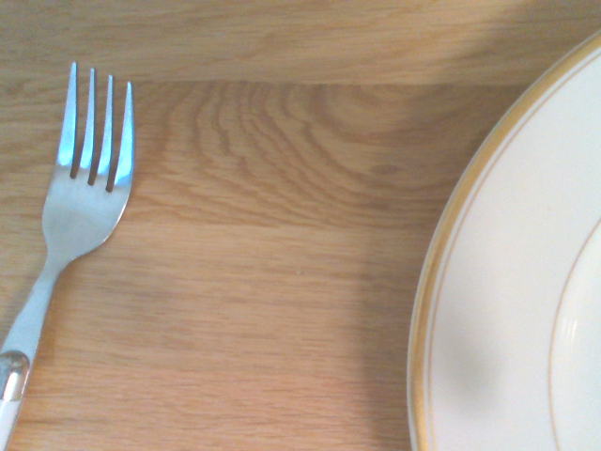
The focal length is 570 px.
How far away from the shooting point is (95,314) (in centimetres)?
19.9

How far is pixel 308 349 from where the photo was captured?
0.196 metres

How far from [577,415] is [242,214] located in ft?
0.410

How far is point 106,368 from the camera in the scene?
0.198 metres

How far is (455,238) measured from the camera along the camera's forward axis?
0.561 feet

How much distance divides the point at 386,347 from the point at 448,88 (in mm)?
91

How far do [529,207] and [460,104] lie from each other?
0.045 metres

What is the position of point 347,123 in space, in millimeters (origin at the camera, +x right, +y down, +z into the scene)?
(16, -34, 199)

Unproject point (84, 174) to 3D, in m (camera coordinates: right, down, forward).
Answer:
(-0.075, -0.016, 0.199)

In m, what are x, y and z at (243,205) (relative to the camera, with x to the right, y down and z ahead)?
(-0.020, -0.005, 0.199)

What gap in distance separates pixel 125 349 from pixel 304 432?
0.068 metres

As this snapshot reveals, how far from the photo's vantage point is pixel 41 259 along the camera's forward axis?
20.1 centimetres

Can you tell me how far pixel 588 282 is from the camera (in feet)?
0.585

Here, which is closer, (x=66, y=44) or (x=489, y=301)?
(x=489, y=301)

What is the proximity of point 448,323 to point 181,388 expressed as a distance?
9.3 cm

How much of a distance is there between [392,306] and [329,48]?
93 mm

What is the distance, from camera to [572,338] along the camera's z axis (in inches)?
7.02

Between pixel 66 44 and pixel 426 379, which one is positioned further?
pixel 66 44

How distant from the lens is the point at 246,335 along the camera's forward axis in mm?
197

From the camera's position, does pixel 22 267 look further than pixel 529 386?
Yes

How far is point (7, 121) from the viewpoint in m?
0.203
